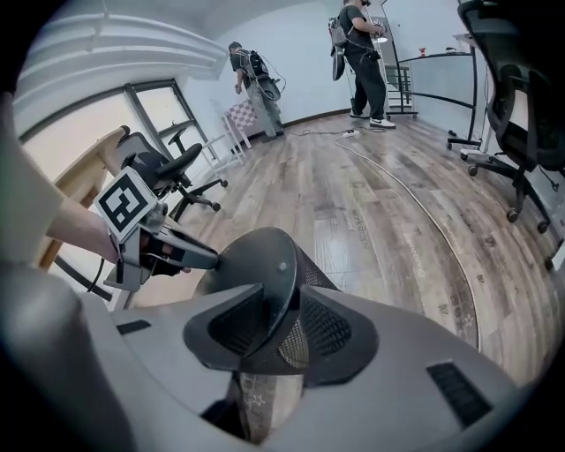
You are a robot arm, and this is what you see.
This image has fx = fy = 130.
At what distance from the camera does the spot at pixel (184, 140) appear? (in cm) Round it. about 164 cm
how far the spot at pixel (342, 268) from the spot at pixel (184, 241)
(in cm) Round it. about 42 cm
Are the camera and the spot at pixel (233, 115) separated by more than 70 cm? yep
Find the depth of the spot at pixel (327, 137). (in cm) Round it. about 133 cm
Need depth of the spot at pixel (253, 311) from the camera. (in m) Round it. about 0.09 m
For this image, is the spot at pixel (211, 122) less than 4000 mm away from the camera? yep
